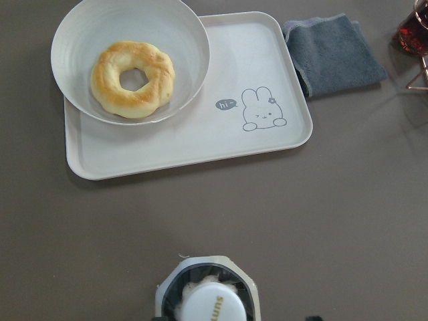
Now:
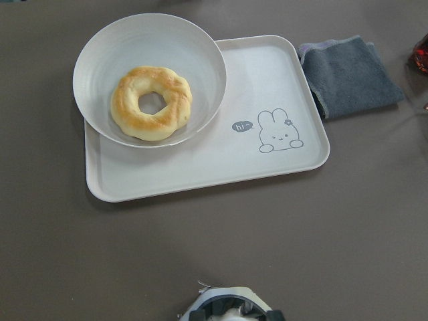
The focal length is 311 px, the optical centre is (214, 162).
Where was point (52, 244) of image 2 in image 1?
[32, 222]
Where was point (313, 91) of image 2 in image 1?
[297, 70]
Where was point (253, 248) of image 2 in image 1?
[235, 225]
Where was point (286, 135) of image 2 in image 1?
[270, 113]
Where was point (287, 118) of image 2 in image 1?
[271, 96]
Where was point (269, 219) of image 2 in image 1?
[251, 196]
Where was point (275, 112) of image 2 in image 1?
[259, 90]
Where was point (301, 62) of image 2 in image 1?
[285, 40]
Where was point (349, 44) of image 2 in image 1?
[334, 22]
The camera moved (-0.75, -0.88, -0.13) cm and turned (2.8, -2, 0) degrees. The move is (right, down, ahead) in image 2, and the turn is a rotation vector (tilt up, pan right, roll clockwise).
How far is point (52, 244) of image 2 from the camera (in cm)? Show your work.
Same point in image 1: (32, 222)
Lens distortion: small
Without the rotation = (32, 222) rotated by (-2.8, 2, 0) degrees = (44, 237)
Parallax in x = 44 - 52 = -8 px, too small to triangulate
Depth: about 35.0 cm
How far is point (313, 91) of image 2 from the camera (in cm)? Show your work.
Same point in image 1: (297, 70)
Lens distortion: small
Without the rotation = (297, 70) rotated by (-2.8, 2, 0) degrees = (308, 85)
Parallax in y = 85 - 91 = -6 px, too small to triangulate
Depth: about 43.8 cm
